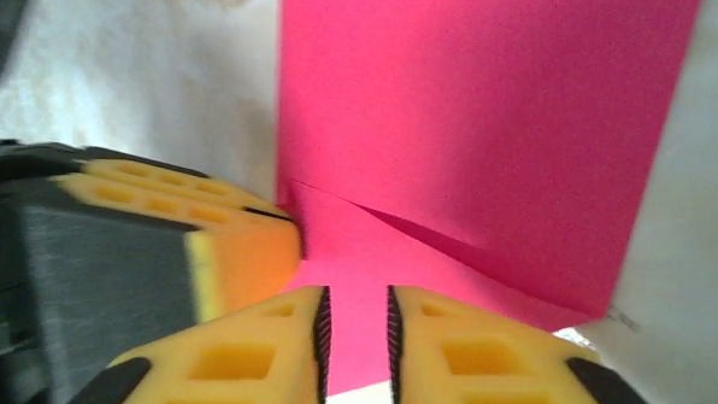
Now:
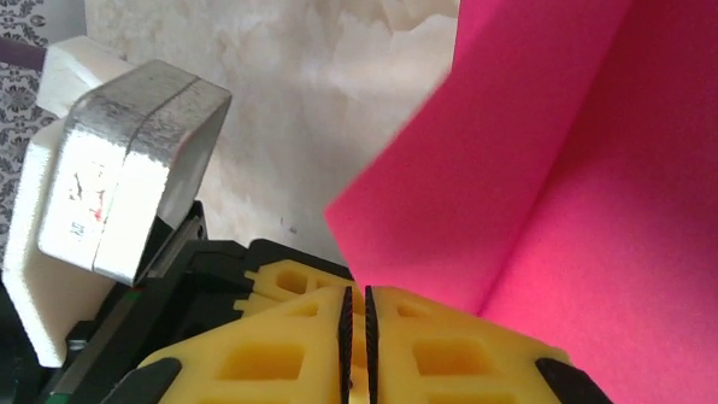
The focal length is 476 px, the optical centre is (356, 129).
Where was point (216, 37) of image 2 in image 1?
[77, 40]
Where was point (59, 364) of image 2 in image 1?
out of view
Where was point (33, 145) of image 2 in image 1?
out of view
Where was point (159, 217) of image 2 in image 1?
out of view
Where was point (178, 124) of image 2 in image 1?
moved
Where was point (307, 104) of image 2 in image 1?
[163, 97]
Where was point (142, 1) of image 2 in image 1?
hidden
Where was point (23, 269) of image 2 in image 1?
out of view
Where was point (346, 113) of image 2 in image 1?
[196, 101]
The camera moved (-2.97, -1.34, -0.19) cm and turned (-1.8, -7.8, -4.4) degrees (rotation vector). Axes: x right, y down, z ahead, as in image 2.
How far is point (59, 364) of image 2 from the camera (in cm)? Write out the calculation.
In image 1: out of view, so can't triangulate
Depth ≈ 12.2 cm
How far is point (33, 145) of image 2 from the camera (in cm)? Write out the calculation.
In image 1: out of view, so can't triangulate
Depth ≈ 9.7 cm
